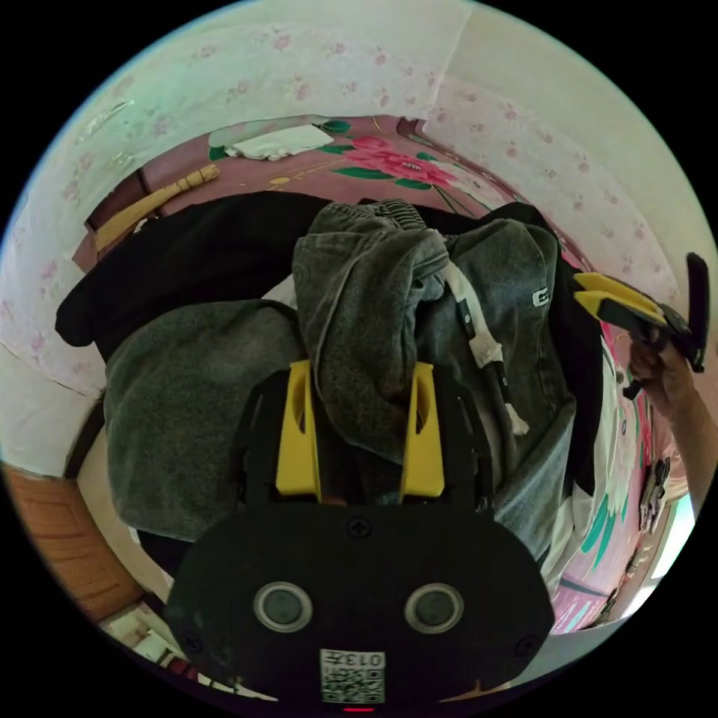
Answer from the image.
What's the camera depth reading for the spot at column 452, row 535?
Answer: ~4.2 cm
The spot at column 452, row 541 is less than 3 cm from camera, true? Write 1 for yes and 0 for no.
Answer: 0
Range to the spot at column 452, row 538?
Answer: ~4.2 cm
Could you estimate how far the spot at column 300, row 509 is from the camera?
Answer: ~4.9 cm
